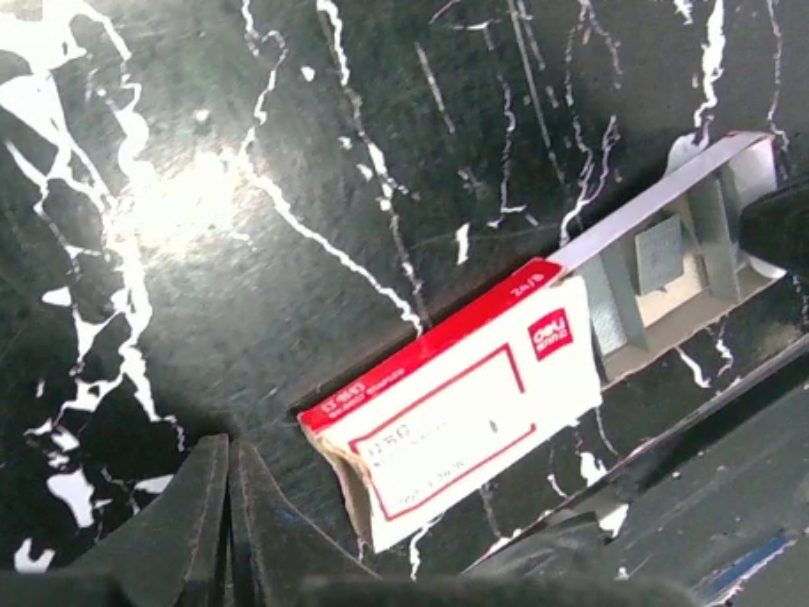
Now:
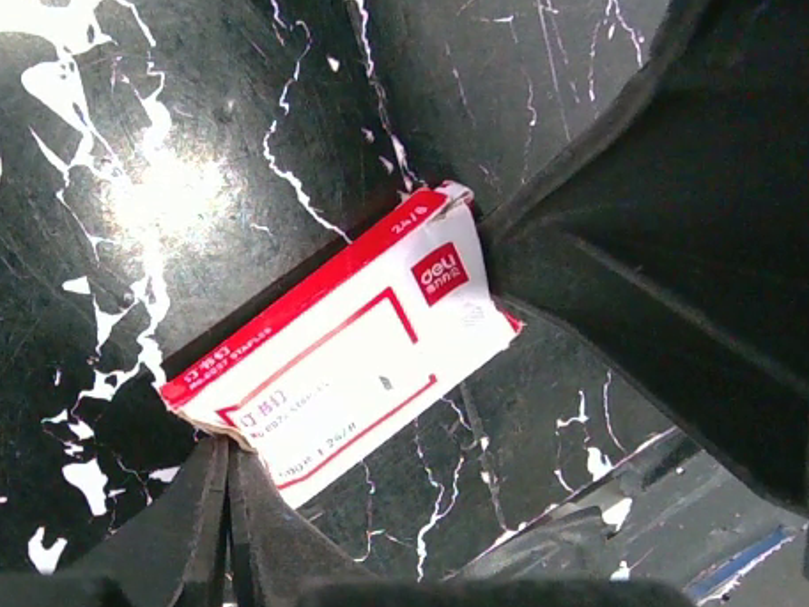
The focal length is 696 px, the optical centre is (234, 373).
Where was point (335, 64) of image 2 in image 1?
[309, 74]
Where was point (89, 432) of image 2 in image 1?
[73, 443]
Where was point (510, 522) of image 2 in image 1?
[505, 529]
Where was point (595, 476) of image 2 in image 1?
[589, 481]
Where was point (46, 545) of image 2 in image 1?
[33, 557]
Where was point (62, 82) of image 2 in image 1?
[38, 96]
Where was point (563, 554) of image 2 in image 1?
[561, 561]
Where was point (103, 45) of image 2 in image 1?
[77, 59]
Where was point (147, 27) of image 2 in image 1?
[122, 40]
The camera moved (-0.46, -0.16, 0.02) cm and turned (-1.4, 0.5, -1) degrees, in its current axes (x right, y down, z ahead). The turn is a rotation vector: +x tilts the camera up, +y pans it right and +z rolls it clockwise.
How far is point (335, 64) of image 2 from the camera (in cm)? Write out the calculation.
Same point in image 1: (309, 74)
Lens distortion: small
Corrected for the turn = (309, 74) rotated by (1.4, -0.5, 1) degrees = (309, 55)
Parallax in x = 309 - 335 = -26 px
Pixels from centre = 309 - 234 = 75 px
Depth = (focal length * move right - pixels from centre * move ahead) / parallax = (696 * (-0.46) - 75 * 0.02) / (-26) = (-320.16 - 1.5) / (-26) = -321.66 / (-26) = 12.4 cm
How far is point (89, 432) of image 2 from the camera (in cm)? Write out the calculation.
Same point in image 1: (73, 443)
Lens distortion: small
Corrected for the turn = (73, 443) rotated by (1.4, -0.5, 1) degrees = (66, 423)
Parallax in x = 66 - 89 = -23 px
Pixels from centre = 66 - 234 = -168 px
Depth = (focal length * move right - pixels from centre * move ahead) / parallax = (696 * (-0.46) - (-168) * 0.02) / (-23) = (-320.16 - (-3.36)) / (-23) = -316.8 / (-23) = 13.8 cm
